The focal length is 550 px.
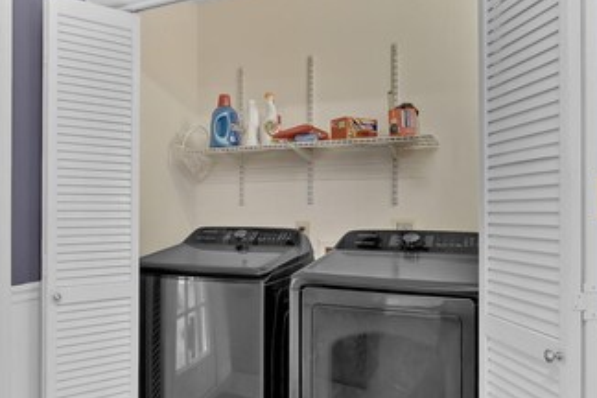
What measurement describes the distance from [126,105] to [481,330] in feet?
4.87

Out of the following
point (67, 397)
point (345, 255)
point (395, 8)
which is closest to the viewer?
point (67, 397)

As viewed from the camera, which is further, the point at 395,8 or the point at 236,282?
the point at 395,8

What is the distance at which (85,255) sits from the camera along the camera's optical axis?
1.99 metres

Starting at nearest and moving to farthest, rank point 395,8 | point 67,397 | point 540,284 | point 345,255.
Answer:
point 540,284
point 67,397
point 345,255
point 395,8

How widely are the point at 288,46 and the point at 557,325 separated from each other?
2.24 m

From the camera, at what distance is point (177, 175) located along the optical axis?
124 inches

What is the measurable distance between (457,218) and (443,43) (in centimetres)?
87

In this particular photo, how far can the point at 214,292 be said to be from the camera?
2190 millimetres

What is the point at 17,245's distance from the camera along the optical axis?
6.21 feet

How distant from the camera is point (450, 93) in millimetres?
2874

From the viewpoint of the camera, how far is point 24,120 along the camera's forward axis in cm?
192

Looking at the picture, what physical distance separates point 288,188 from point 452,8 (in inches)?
48.0

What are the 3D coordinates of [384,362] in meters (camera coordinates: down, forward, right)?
(0.55, 1.92, 0.27)

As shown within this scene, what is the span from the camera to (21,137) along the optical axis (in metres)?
1.91

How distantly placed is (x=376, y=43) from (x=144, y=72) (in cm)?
124

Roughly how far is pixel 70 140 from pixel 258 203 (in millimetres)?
1416

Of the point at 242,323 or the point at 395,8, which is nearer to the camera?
the point at 242,323

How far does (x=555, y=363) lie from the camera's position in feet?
4.58

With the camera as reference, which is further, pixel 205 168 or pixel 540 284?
pixel 205 168

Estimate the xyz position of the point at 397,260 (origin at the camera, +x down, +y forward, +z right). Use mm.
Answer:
(243, 2251, 367)

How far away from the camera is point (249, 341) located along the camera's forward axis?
2142 millimetres

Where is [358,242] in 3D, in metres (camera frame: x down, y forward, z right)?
(0.20, 2.58, 0.25)
